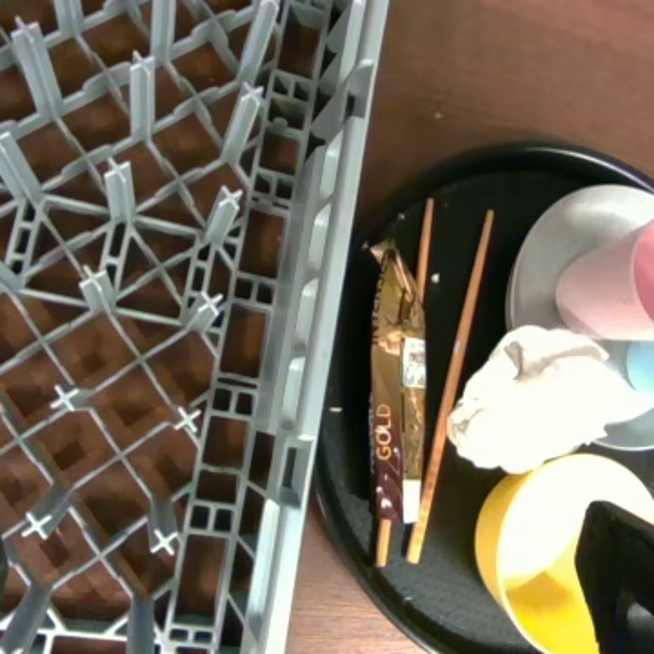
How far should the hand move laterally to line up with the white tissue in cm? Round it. Right by 15 centimetres.
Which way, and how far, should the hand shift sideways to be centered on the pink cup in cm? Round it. Right by 20 centimetres.
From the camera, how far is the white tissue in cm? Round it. 35 centimetres.
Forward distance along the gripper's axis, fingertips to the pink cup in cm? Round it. 24 centimetres.
